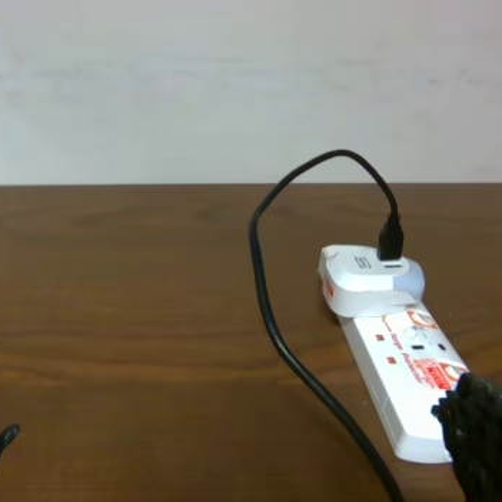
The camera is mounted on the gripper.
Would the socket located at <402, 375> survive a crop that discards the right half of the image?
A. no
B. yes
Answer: A.
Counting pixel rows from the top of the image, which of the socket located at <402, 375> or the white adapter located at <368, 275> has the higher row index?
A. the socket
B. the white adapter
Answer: A.
